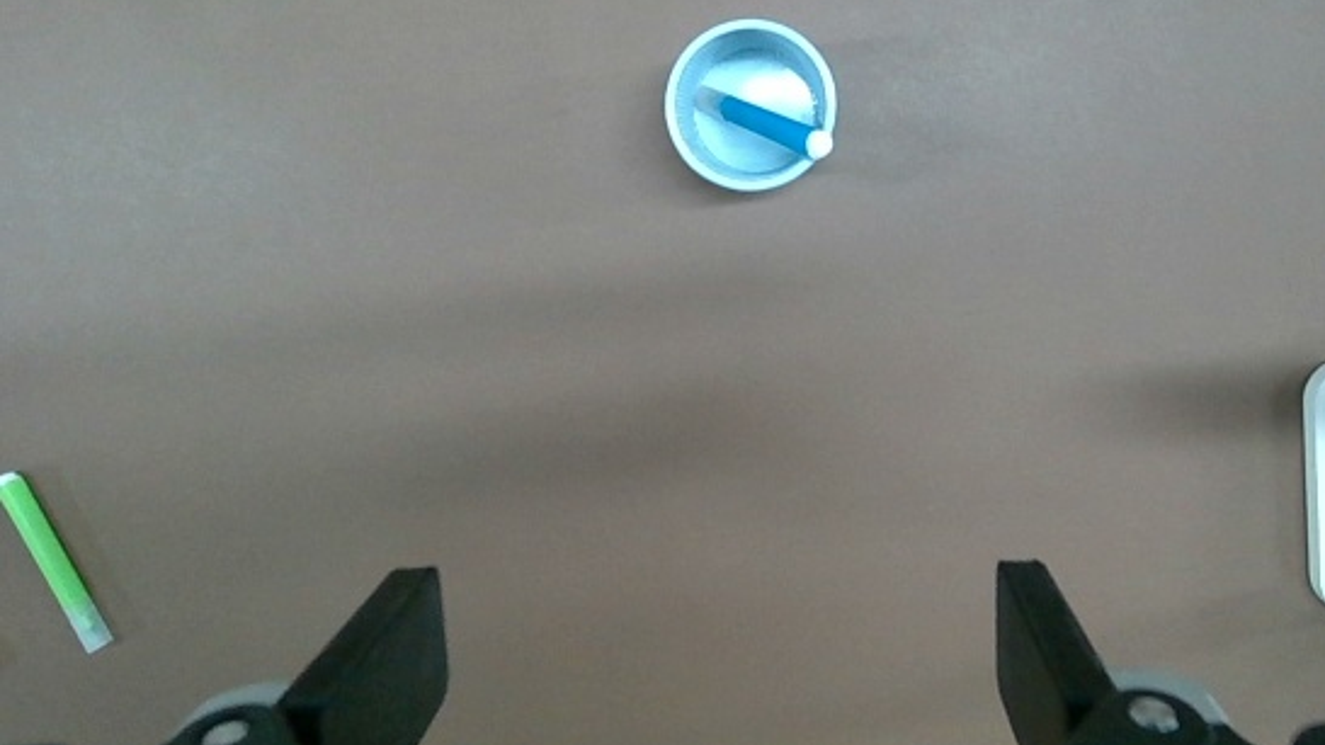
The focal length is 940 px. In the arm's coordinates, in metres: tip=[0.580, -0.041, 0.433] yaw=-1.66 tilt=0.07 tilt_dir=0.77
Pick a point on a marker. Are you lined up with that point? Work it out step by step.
Marker: pixel (765, 124)
Spot straight below the gripper: (796, 287)
Gap right in the image ≈ -0.013 m
Gap up in the image ≈ 0.099 m
Image right, in the arm's axes = (cos(yaw), sin(yaw)) = (cos(-1.66), sin(-1.66)) = (-0.089, -0.996)
Image up, in the arm's axes = (-sin(yaw), cos(yaw)) = (0.996, -0.089)
Move = gap right · image right + gap up · image up = -0.013 · (-0.089, -0.996) + 0.099 · (0.996, -0.089) = (0.100, 0.004) m
Target = tip + move = (0.580, -0.041) + (0.100, 0.004) = (0.680, -0.037) m
Distance to move = √(0.100² + 0.004²) = 0.100 m
Lined up (within 0.02 m)? 0.100 ≥ 0.02, so no
